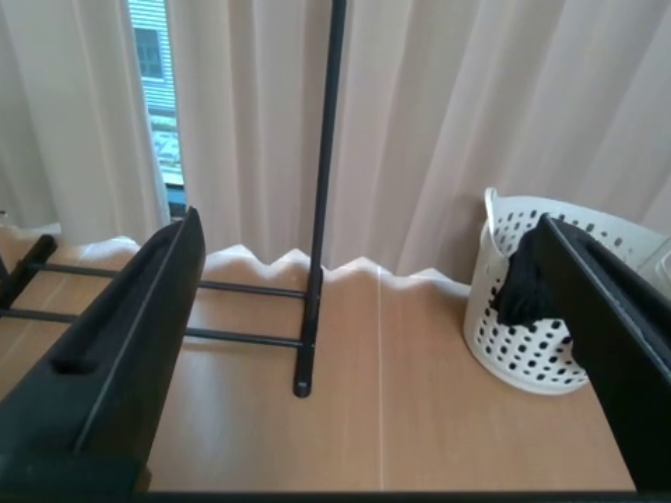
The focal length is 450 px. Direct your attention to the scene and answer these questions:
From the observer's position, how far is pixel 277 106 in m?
0.994

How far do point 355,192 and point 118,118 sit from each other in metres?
0.579

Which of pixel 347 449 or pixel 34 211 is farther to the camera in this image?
pixel 34 211

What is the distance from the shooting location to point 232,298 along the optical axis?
46.75 inches

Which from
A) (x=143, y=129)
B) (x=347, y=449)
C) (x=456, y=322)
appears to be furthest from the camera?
(x=456, y=322)

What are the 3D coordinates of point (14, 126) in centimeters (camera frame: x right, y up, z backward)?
(-76.6, 29.9, -108.2)

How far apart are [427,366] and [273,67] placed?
750 millimetres

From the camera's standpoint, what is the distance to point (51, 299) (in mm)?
1122

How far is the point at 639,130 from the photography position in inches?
38.44

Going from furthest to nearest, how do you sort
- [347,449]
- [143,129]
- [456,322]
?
[456,322] > [143,129] > [347,449]

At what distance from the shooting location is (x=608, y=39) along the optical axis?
2.847 ft

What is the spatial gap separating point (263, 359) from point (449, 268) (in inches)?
22.62

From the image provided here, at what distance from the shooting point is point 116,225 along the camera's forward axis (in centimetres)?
126.1

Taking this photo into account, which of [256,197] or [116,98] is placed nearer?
[116,98]

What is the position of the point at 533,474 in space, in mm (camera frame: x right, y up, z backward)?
(395, -444, -901)

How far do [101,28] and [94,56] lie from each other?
77 mm

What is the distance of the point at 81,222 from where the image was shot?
3.963 feet

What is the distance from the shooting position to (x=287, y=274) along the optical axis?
1277 millimetres

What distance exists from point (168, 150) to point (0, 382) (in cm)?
64.0

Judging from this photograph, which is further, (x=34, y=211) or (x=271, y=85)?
(x=34, y=211)

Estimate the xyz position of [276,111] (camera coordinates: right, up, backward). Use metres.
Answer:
(-0.129, 0.308, -0.999)

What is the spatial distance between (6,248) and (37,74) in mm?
535

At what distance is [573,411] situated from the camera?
3.363ft
